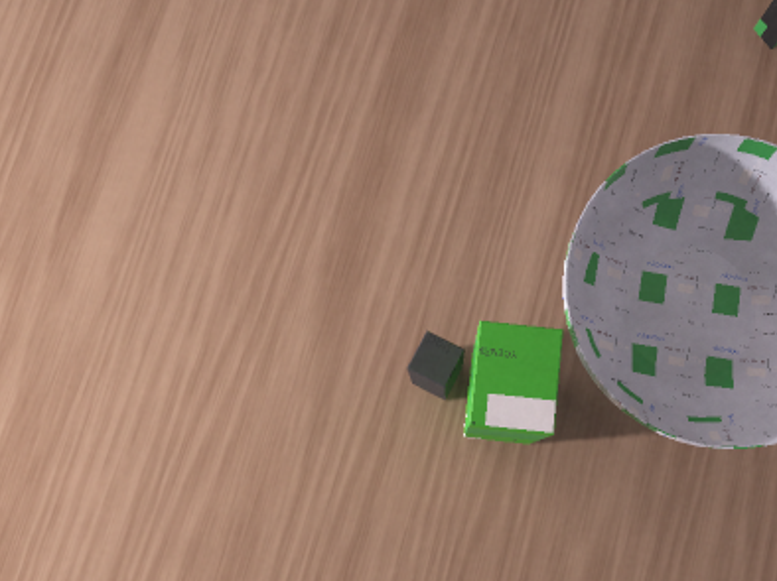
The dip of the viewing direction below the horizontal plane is 77°.
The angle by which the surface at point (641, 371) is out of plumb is 54°.
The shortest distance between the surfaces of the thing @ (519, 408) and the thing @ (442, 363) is 0.006 m.
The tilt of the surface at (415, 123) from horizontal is 0°.
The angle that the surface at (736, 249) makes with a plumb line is 55°.
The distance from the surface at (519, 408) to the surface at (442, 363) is 0.076 m.
